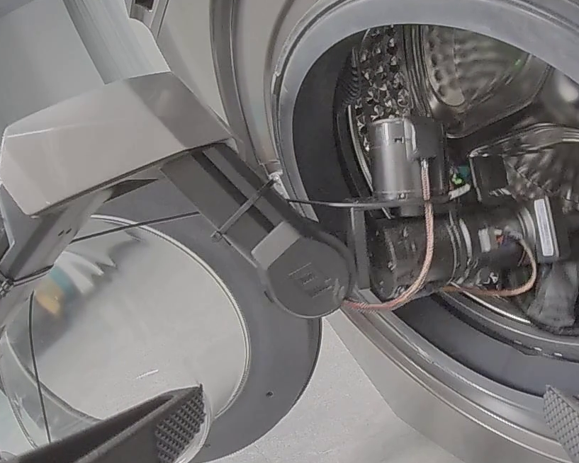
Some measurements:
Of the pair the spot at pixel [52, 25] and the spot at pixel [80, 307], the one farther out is the spot at pixel [52, 25].
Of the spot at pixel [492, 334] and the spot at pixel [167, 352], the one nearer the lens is the spot at pixel [492, 334].
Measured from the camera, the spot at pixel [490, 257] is 23.6 cm away.
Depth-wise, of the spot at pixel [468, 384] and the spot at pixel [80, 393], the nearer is the spot at pixel [468, 384].
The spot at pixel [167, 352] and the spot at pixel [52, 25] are 438.7 cm apart.
